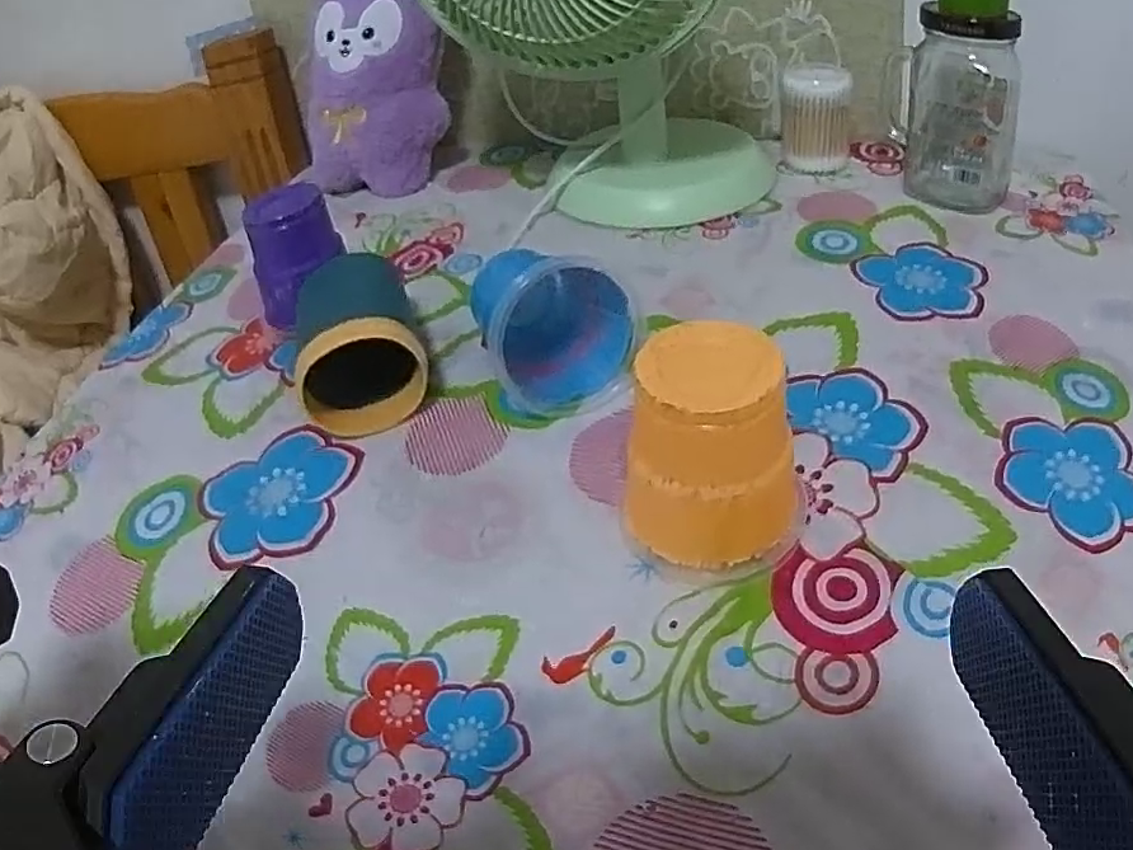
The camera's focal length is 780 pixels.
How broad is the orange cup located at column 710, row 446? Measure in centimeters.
approx. 5.9 centimeters
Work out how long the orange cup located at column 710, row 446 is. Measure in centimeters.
approx. 9.2 centimeters
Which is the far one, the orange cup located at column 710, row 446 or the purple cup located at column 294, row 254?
the purple cup
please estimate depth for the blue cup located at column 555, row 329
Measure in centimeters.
approx. 41.9 centimeters
